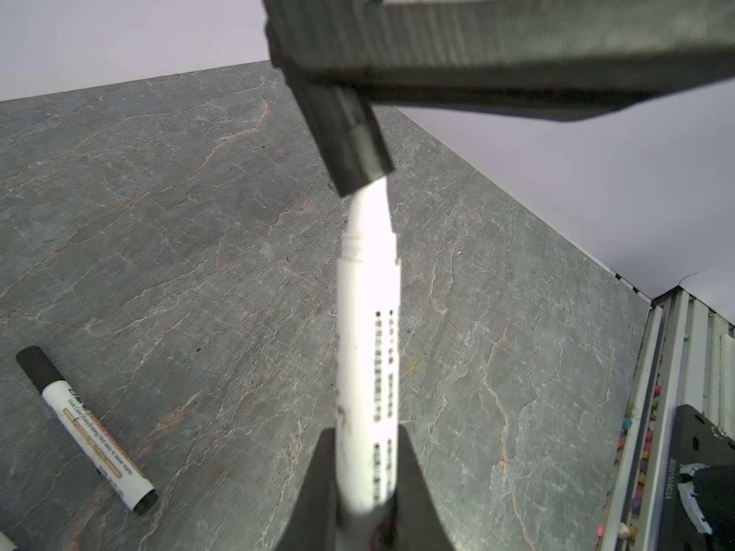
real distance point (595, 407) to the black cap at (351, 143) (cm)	39.4
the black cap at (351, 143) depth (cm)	5.9
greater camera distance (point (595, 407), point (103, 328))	point (595, 407)
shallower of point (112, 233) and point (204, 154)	point (112, 233)
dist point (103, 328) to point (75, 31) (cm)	34.8
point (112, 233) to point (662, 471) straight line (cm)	57.4
